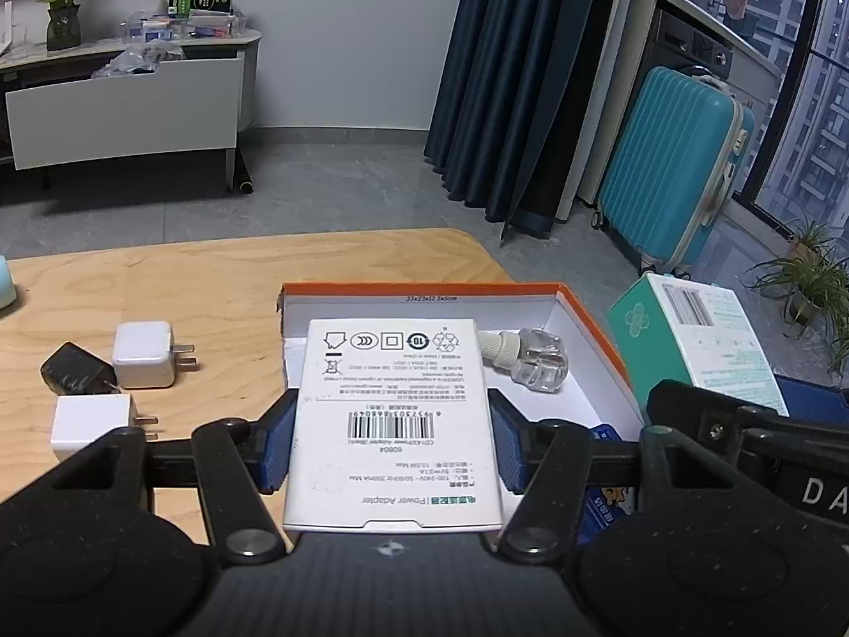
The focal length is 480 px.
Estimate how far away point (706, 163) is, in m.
1.041
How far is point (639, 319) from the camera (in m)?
0.163
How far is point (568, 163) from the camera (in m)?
1.242
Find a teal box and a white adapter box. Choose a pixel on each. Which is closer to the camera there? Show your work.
Teal box: pixel (674, 328), depth ≈ 14.8 cm
White adapter box: pixel (394, 450), depth ≈ 12.1 cm
Depths: 12.1 < 14.8
Closer: white adapter box
